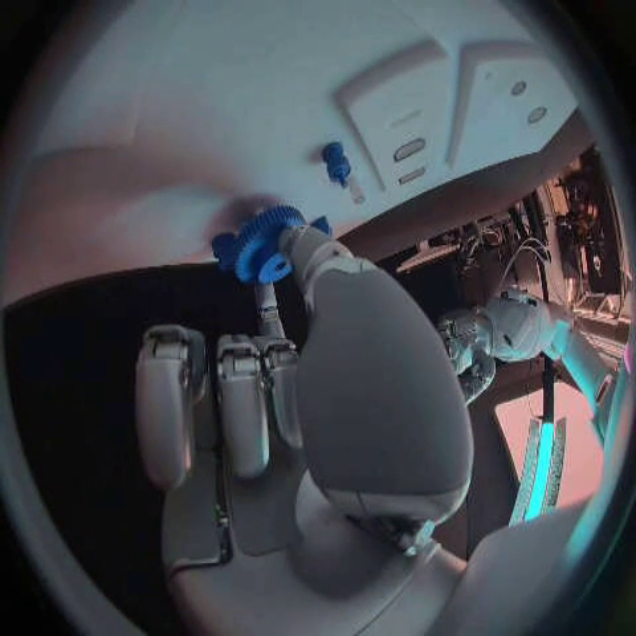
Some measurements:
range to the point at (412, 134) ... 0.076 metres.
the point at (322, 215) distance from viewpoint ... 0.165 metres.
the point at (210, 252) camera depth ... 0.138 metres.
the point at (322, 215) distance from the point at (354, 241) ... 0.135 metres.
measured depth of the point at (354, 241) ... 0.285 metres.
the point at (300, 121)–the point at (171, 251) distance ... 0.115 metres.
